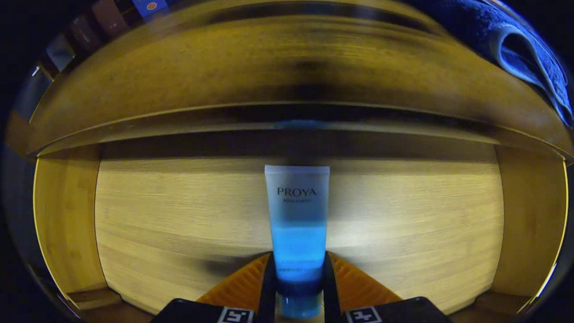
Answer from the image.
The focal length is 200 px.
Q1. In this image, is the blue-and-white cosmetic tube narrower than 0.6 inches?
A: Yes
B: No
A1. B: No

